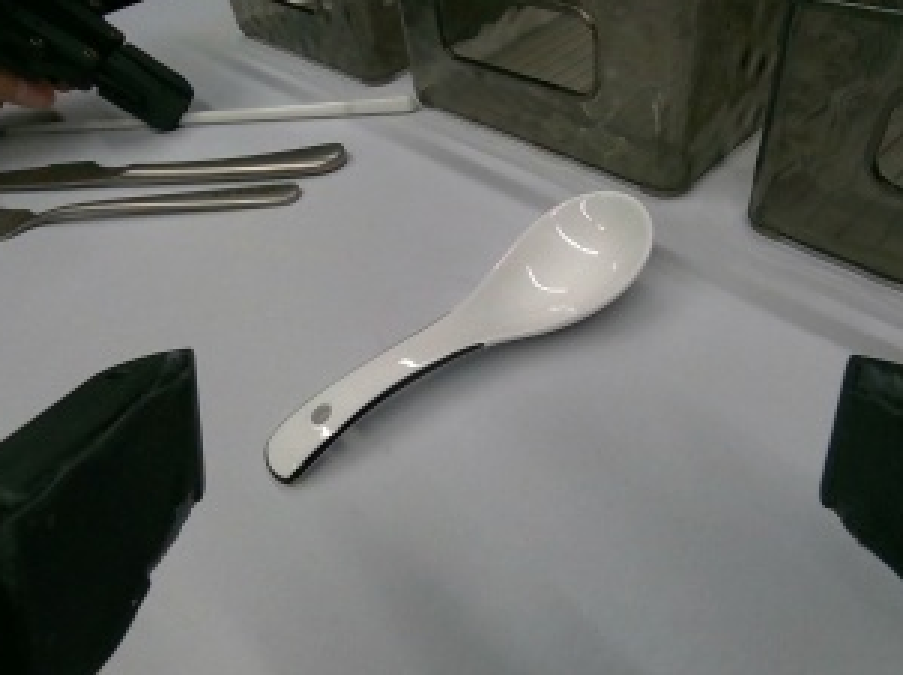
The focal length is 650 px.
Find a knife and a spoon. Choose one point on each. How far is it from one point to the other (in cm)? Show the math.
Knife: pixel (303, 162), depth ≈ 29.0 cm
Spoon: pixel (569, 267), depth ≈ 20.8 cm
Gap across the image ≈ 11.6 cm
Depth gap = 29.0 − 20.8 = 8.2 cm
Total distance = √(gap across the image² + depth gap²) = √(11.6² + 8.2²) = 14.2 cm
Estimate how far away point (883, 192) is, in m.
0.18
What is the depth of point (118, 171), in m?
0.31
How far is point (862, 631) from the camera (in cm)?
13.0
